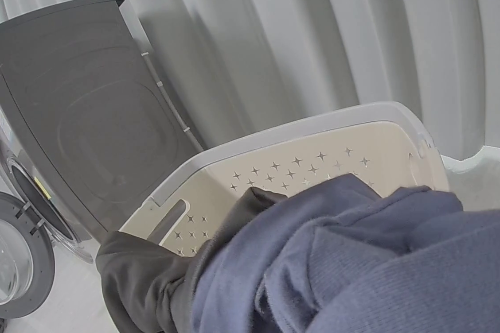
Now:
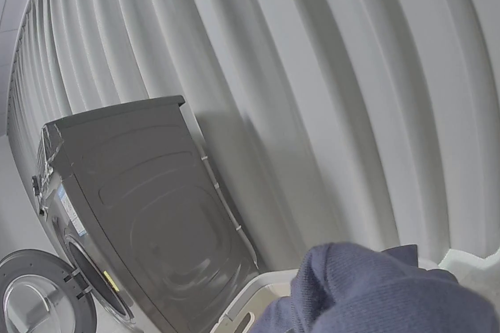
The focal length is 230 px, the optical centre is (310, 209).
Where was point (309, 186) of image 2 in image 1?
[264, 79]
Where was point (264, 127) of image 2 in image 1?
[211, 15]
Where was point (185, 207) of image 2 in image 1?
[122, 103]
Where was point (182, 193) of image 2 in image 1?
[119, 88]
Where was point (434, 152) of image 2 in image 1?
[403, 35]
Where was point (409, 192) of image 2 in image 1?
[376, 79]
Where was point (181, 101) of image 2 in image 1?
out of view
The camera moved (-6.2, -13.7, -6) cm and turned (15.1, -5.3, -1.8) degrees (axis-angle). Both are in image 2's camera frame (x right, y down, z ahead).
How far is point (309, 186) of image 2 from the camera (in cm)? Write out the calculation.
Match in image 1: (264, 79)
Lens distortion: too large to triangulate
Depth by eye ≈ 79.2 cm
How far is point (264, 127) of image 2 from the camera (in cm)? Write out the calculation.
Match in image 1: (211, 15)
Lens distortion: too large to triangulate
Depth by eye ≈ 69.7 cm
